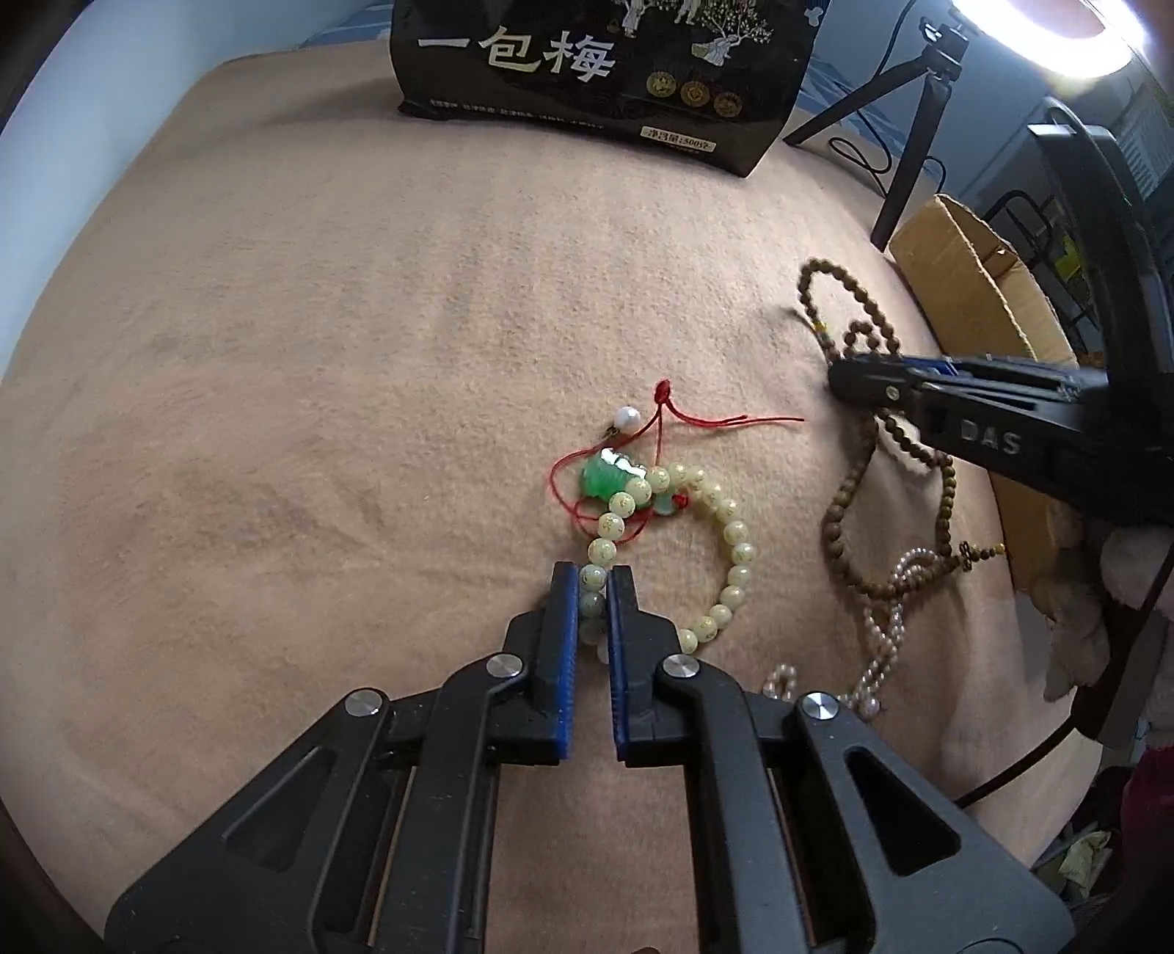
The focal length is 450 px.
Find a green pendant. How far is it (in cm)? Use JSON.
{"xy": [605, 475], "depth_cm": 13.7}
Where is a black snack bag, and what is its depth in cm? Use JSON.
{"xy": [617, 91], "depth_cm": 19.0}
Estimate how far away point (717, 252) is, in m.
0.195
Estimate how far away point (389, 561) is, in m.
0.118
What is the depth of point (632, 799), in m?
0.107
